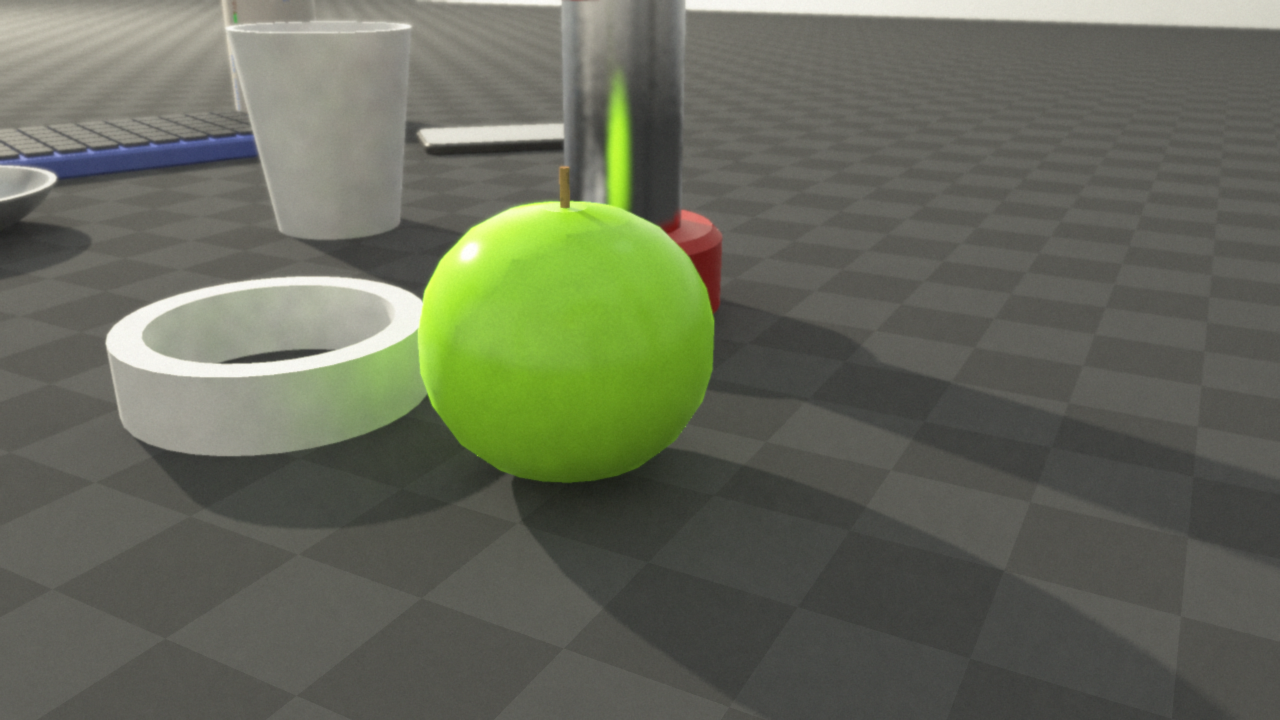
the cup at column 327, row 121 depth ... 49 centimetres
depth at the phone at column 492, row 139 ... 75 centimetres
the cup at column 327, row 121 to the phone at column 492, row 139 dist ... 27 centimetres
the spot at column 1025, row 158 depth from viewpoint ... 74 centimetres
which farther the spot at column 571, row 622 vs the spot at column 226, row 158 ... The spot at column 226, row 158
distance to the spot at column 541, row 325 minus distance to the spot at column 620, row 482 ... -4 centimetres
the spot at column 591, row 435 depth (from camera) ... 25 centimetres
